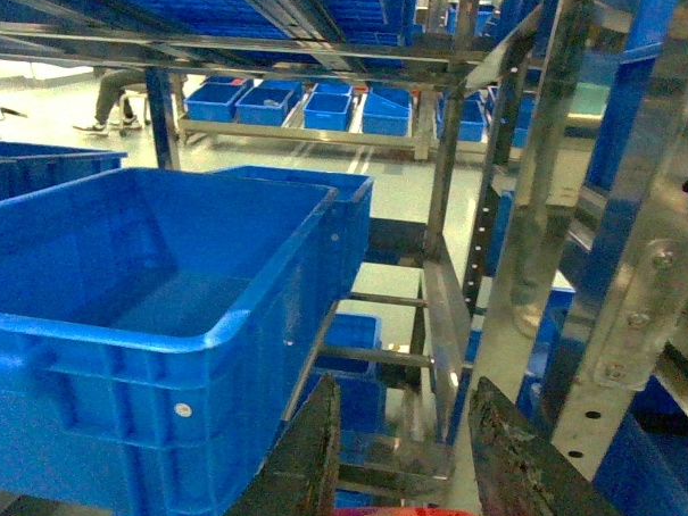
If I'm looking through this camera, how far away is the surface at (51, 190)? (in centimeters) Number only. 53.4
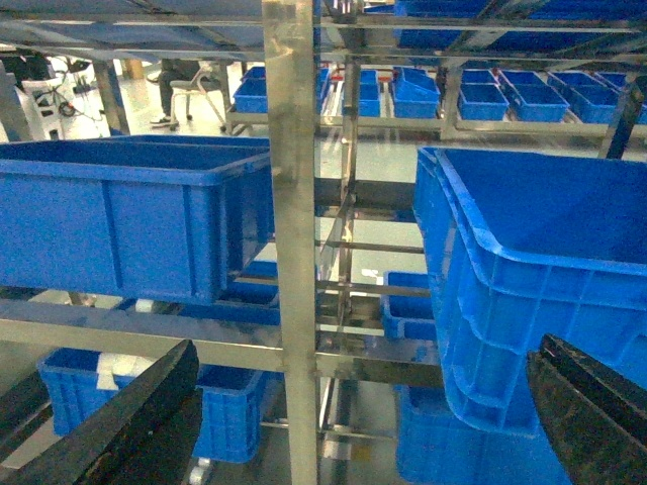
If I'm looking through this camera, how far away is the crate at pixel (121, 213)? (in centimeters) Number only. 48.9
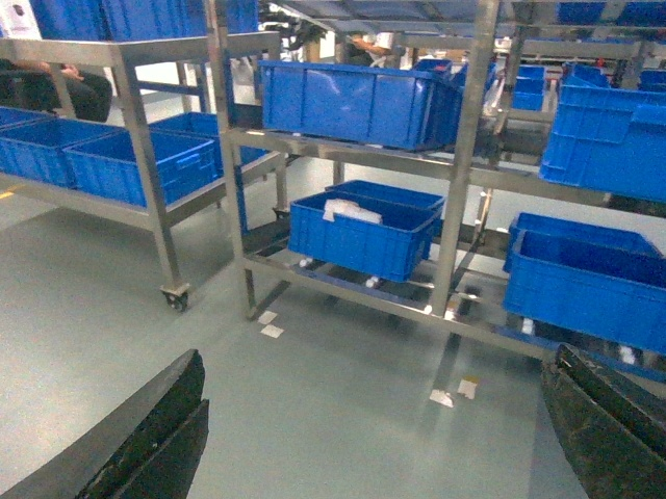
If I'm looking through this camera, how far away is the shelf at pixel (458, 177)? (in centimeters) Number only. 92.2
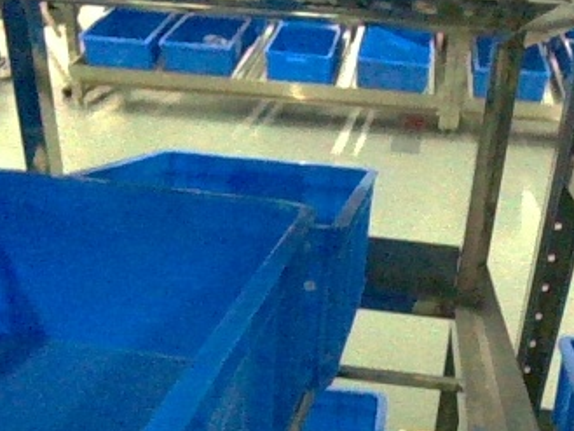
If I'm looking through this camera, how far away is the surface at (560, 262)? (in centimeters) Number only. 91.6
